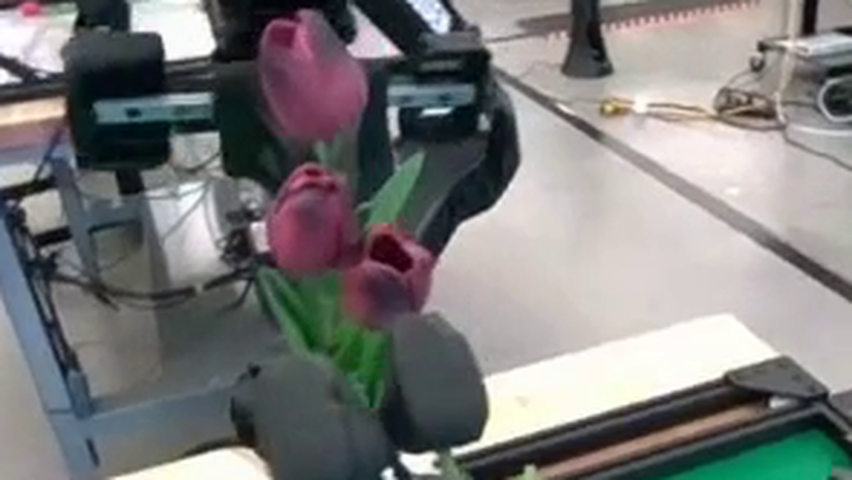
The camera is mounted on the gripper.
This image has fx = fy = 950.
Q: With respect to the picture, does the pink tulip located at <313, 82> head down or up to reach the pink-maroon tulip located at <313, 226>?
A: down
Q: Is the 1.2 centimetres finger gap wide enough to fit the pink-maroon tulip located at <313, 226>? Reply YES or NO.
A: NO
